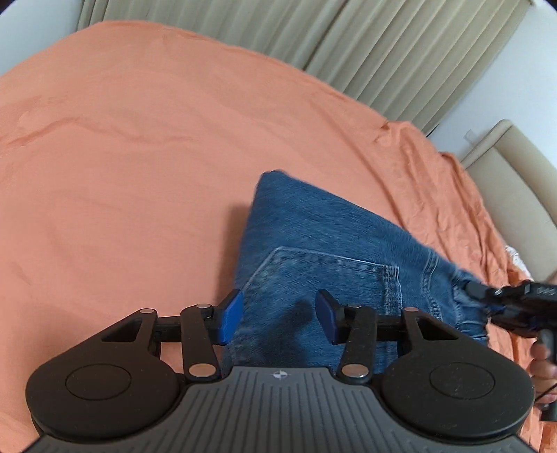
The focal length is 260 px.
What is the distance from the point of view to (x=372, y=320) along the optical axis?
3.46 inches

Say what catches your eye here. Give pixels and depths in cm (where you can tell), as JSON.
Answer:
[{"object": "beige headboard", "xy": [515, 181]}, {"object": "orange bedsheet", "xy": [139, 157], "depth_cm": 23.0}]

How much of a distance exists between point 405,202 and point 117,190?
529mm

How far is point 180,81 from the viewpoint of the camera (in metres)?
0.360

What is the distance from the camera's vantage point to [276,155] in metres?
0.363

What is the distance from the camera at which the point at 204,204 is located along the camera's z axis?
0.242 metres

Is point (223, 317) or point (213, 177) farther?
point (213, 177)

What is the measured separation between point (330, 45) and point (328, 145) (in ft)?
3.615

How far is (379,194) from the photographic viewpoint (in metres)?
0.474

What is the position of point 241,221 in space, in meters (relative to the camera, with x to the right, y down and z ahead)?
(-0.039, -0.011, 0.254)

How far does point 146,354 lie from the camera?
0.202ft

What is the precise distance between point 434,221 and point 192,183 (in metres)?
0.569

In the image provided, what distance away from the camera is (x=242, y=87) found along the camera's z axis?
0.460 metres

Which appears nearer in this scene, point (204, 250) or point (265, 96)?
point (204, 250)

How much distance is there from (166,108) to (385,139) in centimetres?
66.0

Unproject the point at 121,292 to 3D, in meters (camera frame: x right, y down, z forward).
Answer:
(-0.114, 0.043, 0.155)

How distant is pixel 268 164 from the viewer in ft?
1.116

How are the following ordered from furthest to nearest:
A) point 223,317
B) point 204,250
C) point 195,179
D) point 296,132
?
point 296,132, point 195,179, point 204,250, point 223,317
